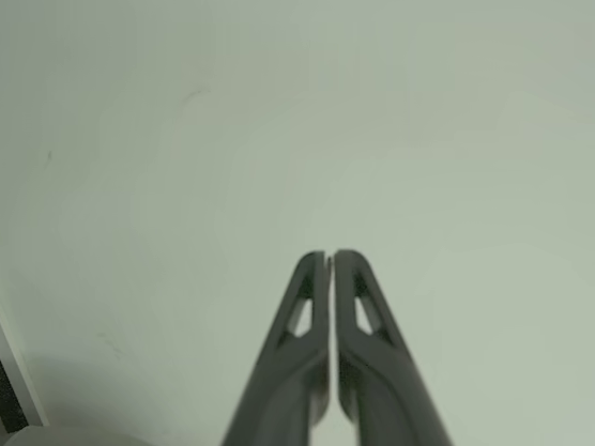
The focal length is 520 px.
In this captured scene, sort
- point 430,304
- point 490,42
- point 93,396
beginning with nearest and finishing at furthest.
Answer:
1. point 490,42
2. point 430,304
3. point 93,396

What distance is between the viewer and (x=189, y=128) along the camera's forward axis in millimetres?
589

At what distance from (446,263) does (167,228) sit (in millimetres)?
358

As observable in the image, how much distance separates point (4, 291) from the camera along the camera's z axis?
2.363 ft

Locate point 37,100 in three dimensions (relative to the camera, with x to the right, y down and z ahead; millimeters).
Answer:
(-284, -135, 579)

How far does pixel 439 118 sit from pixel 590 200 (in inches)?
8.60

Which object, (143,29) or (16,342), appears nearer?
(143,29)

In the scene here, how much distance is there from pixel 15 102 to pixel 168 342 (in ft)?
1.227

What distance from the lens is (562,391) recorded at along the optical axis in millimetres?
769

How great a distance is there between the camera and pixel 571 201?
0.613 metres

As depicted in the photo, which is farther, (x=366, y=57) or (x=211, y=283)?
(x=211, y=283)

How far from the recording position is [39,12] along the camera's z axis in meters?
0.532

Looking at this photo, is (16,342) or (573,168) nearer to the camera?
(573,168)

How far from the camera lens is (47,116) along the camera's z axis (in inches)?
23.17

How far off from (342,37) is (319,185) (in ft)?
0.557

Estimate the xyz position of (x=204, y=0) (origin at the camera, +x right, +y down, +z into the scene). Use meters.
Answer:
(-0.091, -0.222, 0.520)

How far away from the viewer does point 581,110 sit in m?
0.557

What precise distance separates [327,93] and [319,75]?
2.2 centimetres

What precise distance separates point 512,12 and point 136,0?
1.231 ft

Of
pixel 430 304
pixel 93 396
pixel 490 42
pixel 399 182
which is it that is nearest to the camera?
pixel 490 42

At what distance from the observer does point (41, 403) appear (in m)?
0.832

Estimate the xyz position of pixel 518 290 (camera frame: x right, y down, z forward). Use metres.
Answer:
(0.295, 0.090, 0.683)

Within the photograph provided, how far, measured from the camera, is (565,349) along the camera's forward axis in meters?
0.729
